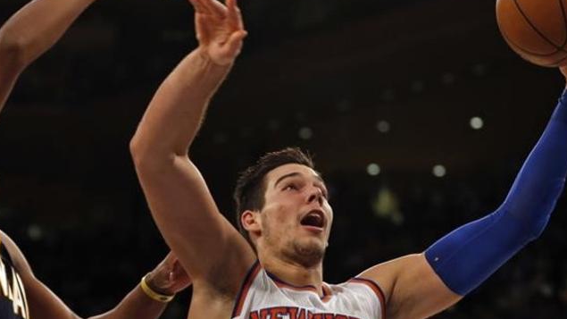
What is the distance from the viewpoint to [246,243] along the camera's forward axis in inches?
173

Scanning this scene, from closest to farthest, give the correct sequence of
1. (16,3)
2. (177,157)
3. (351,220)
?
(177,157), (351,220), (16,3)

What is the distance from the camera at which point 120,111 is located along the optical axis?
22.3m

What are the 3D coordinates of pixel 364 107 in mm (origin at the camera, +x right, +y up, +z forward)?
(1285, 819, 22888)

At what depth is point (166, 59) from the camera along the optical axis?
21950 millimetres

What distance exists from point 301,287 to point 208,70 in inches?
34.6

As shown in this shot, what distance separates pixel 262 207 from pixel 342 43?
15.9 metres

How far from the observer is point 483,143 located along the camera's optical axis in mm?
22015

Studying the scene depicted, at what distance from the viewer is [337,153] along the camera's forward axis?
2333 centimetres

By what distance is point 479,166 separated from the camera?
21.8m

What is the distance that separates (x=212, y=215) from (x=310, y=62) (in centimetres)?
1653

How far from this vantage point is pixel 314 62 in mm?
20596

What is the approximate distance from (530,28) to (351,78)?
16285 mm

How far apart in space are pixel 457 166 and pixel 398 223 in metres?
3.90

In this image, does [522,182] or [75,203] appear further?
[75,203]

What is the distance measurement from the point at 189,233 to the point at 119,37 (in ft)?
68.3

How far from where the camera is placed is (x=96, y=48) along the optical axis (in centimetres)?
2505

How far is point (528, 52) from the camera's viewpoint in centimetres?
505

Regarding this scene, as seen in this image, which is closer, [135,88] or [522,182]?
[522,182]

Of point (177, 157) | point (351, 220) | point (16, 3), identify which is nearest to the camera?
point (177, 157)

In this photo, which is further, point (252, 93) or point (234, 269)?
point (252, 93)

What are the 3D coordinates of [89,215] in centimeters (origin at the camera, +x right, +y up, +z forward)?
(-349, -101, 2578)

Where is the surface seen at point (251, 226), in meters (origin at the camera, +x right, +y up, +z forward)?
(-0.10, -0.21, 4.50)
